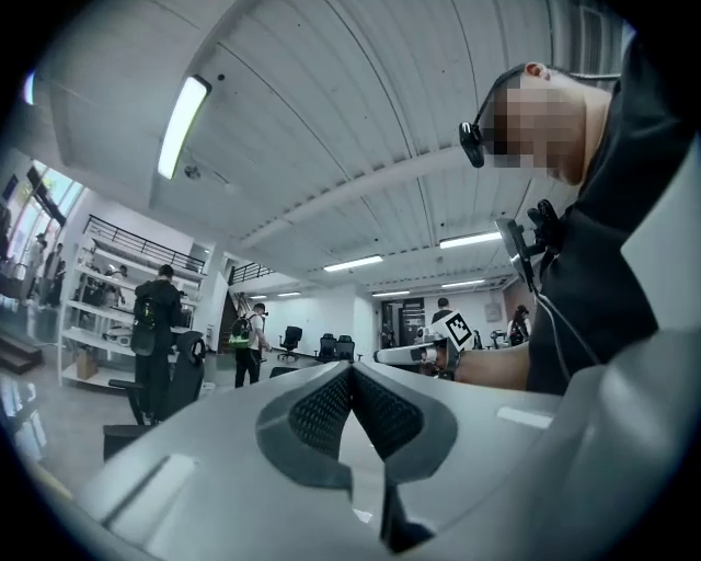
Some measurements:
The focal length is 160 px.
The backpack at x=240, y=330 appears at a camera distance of 6.5 ft.
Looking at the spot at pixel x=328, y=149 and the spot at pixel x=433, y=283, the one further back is the spot at pixel x=433, y=283.
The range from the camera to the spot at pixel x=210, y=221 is 7.8 ft.
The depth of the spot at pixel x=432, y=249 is 10.2 ft.
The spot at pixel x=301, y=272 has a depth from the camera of 14.5 ft.
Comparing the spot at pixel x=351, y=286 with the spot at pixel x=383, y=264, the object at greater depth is the spot at pixel x=351, y=286.
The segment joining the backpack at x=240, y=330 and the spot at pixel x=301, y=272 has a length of 8.6 ft.
